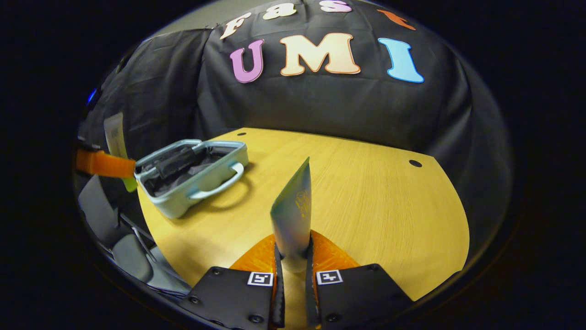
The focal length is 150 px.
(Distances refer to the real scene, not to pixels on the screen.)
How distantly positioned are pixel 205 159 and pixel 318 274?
1.693ft

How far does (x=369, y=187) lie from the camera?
339mm

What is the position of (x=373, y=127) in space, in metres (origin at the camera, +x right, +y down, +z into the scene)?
(0.366, -0.212, 0.572)

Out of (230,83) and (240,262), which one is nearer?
(240,262)

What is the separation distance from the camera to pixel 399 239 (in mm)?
191

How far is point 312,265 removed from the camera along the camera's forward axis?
8.3cm

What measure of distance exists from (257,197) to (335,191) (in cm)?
18.8

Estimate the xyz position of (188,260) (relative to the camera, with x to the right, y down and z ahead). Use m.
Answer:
(-0.188, 0.186, 0.160)

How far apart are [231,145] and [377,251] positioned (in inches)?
18.92

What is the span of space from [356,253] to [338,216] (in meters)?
0.10

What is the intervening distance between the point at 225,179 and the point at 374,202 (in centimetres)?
36.5

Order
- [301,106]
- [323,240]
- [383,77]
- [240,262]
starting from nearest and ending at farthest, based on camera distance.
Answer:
[240,262] < [323,240] < [383,77] < [301,106]

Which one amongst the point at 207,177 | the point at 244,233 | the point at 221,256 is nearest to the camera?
the point at 221,256

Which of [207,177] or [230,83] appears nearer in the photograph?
[207,177]

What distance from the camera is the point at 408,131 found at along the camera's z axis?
499mm

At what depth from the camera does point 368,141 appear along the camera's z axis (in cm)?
61.7

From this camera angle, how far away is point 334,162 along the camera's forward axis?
460 millimetres

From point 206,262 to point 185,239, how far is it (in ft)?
0.26

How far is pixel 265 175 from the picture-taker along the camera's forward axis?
415 millimetres

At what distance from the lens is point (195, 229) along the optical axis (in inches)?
8.96

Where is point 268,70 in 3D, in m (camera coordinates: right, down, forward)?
(-0.125, -0.586, 0.601)

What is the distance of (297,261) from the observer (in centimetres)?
10.7
